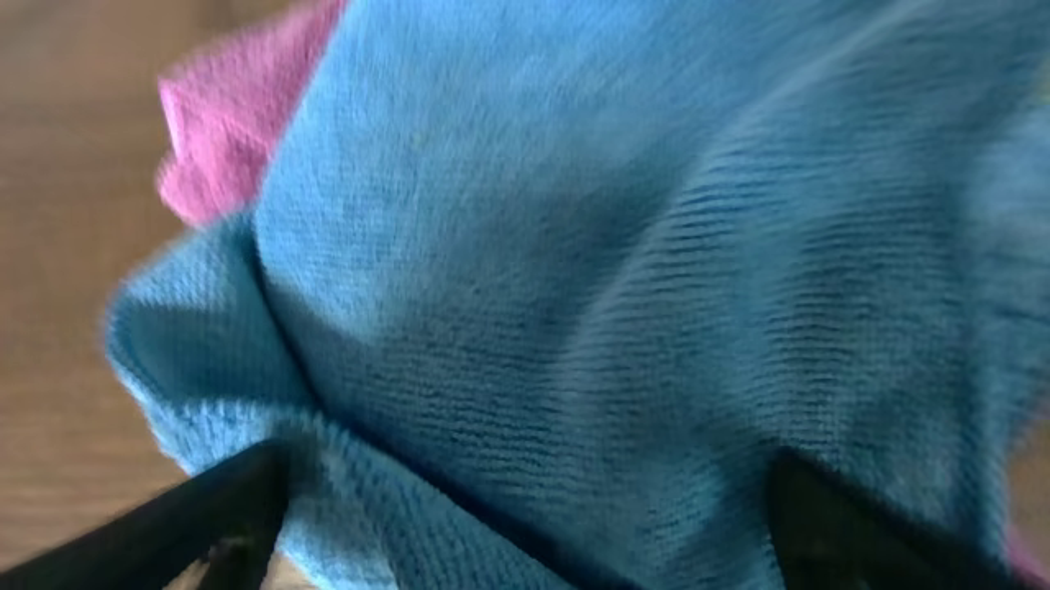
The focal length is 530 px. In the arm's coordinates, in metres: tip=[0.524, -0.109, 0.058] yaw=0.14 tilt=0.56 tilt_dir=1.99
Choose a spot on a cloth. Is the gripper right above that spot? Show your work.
Cloth: pixel (545, 187)
Spot straight below the gripper: (519, 487)
Offset right in the picture ≈ 0.005 m
Offset up in the picture ≈ 0.055 m
Picture right, in the arm's axes = (cos(yaw), sin(yaw)) = (cos(0.14), sin(0.14)) = (0.990, 0.140)
Picture up, in the arm's axes = (-sin(yaw), cos(yaw)) = (-0.140, 0.990)
Move = offset right × picture right + offset up × picture up = 0.005 × (0.990, 0.140) + 0.055 × (-0.140, 0.990) = (-0.003, 0.055) m
Target = tip + move = (0.524, -0.109) + (-0.003, 0.055) = (0.521, -0.054) m
Length of the move = √((-0.003)² + 0.055²) = 0.055 m
Lined up (within 0.02 m)? 0.055 ≥ 0.02, so no
